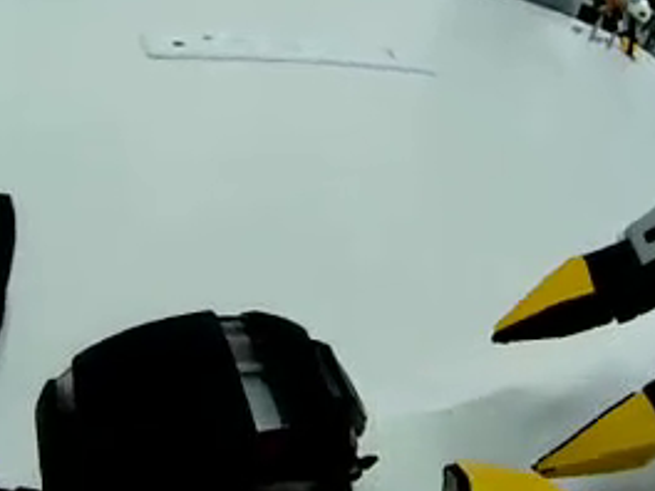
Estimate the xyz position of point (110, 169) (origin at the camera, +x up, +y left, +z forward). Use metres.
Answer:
(0.045, 0.127, 0.287)

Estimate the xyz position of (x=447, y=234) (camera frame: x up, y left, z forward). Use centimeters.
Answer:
(0.7, -7.8, 33.4)

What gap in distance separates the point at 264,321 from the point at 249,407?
26 mm

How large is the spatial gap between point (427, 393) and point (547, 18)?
1.306 metres

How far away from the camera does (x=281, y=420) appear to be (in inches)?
4.29

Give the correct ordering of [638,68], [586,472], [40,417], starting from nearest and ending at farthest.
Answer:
[40,417] → [586,472] → [638,68]

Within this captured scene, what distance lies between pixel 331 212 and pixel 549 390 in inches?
6.50

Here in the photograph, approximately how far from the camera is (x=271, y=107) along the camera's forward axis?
1.290 feet

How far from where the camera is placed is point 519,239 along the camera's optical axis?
358 millimetres

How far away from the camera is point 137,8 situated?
49.4cm

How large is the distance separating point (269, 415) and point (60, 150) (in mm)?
253

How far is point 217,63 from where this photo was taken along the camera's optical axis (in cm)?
43.3

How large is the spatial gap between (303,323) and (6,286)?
141mm

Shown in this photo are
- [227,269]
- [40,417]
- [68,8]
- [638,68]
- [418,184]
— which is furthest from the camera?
[638,68]

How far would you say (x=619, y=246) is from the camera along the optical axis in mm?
202

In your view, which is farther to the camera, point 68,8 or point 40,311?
point 68,8

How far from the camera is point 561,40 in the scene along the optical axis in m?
1.041

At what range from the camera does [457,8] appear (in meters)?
0.914

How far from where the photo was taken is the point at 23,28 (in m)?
0.402

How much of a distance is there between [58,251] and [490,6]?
1.104m

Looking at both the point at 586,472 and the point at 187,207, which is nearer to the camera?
the point at 586,472

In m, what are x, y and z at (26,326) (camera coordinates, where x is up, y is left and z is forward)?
(-0.036, 0.128, 0.197)

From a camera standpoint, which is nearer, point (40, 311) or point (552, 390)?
point (40, 311)
